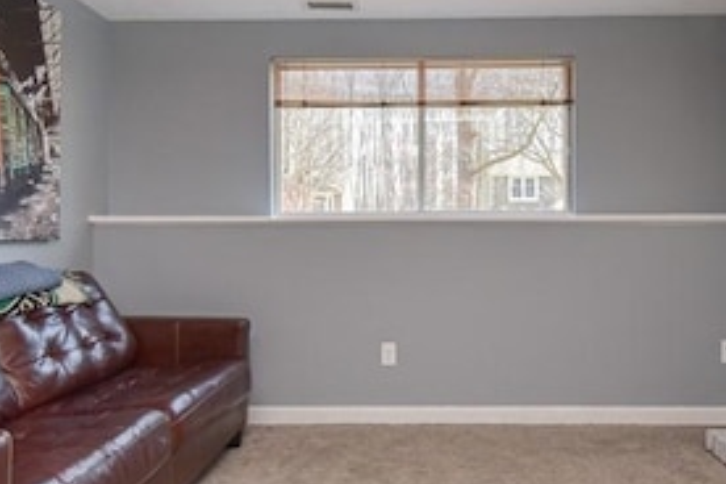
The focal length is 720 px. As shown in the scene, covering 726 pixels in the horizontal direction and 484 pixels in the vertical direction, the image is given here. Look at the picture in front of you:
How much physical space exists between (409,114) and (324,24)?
27.1 inches

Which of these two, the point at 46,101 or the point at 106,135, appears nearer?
the point at 46,101

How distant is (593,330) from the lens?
12.8 feet

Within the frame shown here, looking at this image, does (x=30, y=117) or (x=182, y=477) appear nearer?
(x=182, y=477)

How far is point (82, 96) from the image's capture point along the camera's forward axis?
154 inches

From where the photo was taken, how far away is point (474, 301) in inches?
157

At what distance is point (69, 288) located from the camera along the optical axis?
3.25 metres

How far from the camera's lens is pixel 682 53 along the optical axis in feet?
12.7

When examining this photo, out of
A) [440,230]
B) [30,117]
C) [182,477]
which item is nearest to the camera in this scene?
[182,477]

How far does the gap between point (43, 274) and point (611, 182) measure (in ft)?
9.36

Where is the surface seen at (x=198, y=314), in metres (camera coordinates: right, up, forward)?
(-0.90, -0.40, 4.11)

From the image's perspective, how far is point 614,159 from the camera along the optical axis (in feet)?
12.8

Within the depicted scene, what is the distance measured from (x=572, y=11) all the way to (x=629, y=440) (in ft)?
7.48

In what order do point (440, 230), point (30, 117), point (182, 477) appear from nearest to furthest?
point (182, 477) < point (30, 117) < point (440, 230)

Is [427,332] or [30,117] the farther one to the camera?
[427,332]

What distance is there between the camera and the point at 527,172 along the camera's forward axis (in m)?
4.00

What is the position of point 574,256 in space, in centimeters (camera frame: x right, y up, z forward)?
(118, -8, 391)

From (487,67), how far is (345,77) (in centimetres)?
81

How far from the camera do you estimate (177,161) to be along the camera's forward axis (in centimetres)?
417

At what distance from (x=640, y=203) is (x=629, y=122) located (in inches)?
18.0

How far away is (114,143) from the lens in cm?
420

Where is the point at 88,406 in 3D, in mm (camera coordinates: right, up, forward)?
(-967, -583, 2659)

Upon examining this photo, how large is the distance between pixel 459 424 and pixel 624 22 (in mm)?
2401
